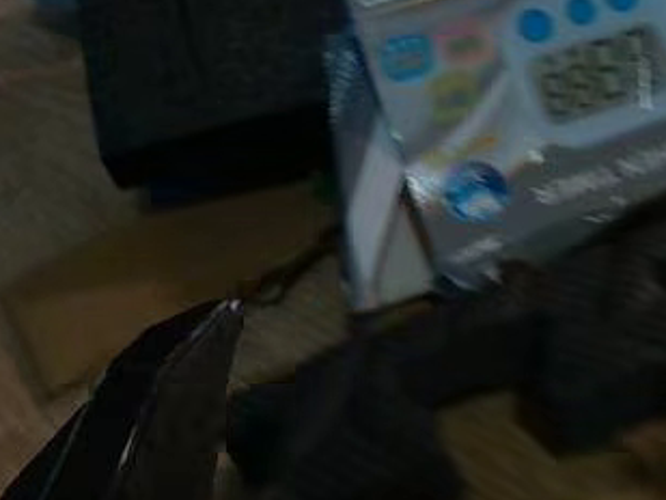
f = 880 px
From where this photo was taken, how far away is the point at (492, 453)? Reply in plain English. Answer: Approximately 16.0 cm.
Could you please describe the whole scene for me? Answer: The photo is dim and blurry, showing a wooden-looking surface with several dark items and a flat brown piece on it. A shiny printed package with blue circles and a digital display pictured on it sits at the upper right. A dark pointed gripper finger reaches in from the lower left.
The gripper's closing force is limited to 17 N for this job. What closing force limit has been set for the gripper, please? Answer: 17 N
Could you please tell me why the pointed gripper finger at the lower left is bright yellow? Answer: The gripper finger at the lower left is actually black or very dark, not yellow.
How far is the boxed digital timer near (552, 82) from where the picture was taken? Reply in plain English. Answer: Somewhere near 15.0 cm.
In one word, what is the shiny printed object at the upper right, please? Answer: Box
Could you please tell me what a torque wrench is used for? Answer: A torque wrench is used to tighten bolts or nuts to a specific torque.
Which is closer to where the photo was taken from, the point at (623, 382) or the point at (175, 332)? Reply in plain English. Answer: It looks like the point at (175, 332) is nearer.
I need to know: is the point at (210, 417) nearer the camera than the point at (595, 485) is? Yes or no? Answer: Yes.
